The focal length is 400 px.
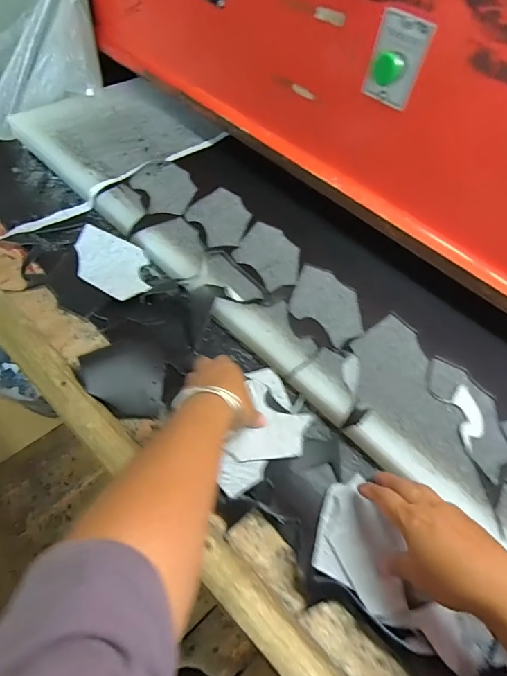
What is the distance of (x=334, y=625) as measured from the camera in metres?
0.371

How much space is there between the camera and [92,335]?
1.703 ft

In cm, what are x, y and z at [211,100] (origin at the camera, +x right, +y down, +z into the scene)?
(-7.3, -41.2, 69.3)

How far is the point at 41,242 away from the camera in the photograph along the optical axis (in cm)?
60.0

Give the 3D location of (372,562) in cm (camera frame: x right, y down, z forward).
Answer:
(12.0, 22.7, 40.3)

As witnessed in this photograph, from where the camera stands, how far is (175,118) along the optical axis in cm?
77.7

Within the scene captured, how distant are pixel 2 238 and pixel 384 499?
602 millimetres

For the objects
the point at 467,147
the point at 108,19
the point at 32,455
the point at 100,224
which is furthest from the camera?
the point at 32,455

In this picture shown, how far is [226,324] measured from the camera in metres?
0.555

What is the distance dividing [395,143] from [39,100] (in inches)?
26.39

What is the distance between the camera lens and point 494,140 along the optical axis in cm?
45.2

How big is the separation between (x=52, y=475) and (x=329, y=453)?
115.8 cm

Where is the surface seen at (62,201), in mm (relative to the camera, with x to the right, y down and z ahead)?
(-324, -232, 678)

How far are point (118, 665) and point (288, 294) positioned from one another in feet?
1.516

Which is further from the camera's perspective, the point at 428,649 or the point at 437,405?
the point at 437,405

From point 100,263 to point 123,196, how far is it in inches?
5.45

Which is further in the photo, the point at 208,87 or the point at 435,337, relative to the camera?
the point at 208,87

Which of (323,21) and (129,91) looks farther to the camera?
(129,91)

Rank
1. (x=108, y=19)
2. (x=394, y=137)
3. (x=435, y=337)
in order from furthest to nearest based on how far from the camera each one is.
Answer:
(x=108, y=19)
(x=435, y=337)
(x=394, y=137)

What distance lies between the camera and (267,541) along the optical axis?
0.407 m

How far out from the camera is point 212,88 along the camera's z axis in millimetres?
684

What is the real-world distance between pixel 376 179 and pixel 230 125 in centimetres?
28.5

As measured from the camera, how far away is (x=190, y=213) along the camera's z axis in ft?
2.110
